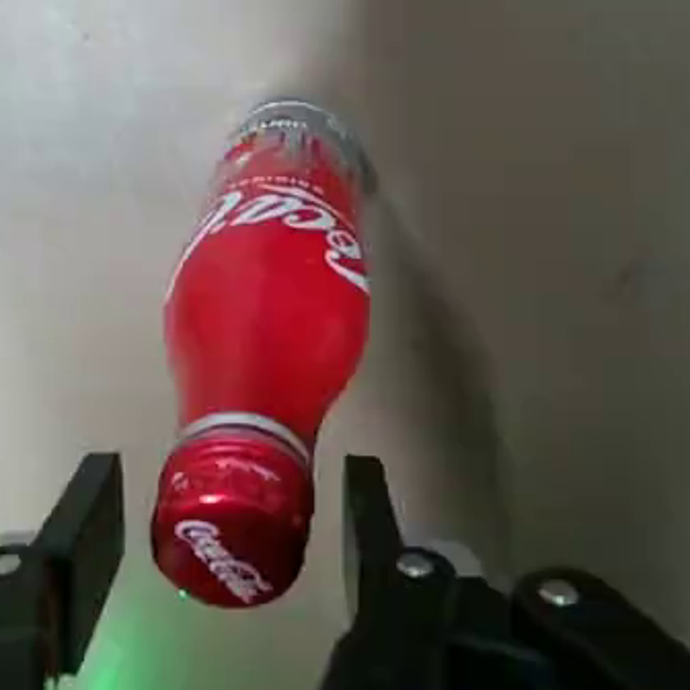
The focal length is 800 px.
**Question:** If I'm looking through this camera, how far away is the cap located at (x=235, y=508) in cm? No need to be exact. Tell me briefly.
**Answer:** 13cm.

